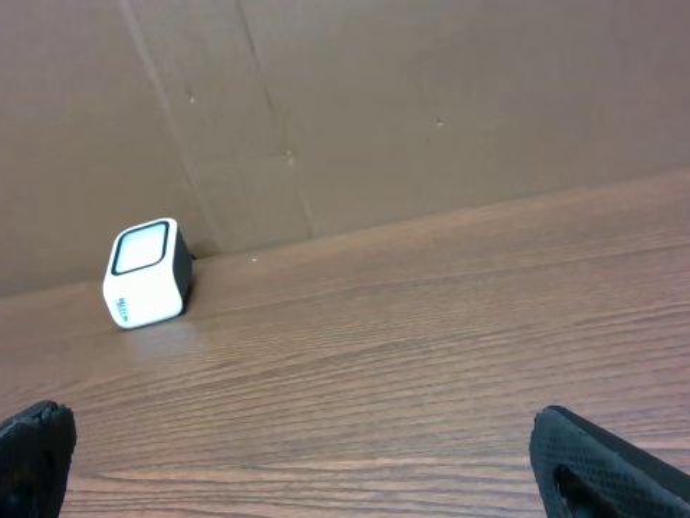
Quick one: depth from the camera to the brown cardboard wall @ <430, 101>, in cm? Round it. Estimated at 56 centimetres.
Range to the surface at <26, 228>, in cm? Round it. Roughly 72 centimetres from the viewpoint.
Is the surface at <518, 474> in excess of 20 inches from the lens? no
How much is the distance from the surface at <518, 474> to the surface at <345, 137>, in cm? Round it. I'd say 43 centimetres.
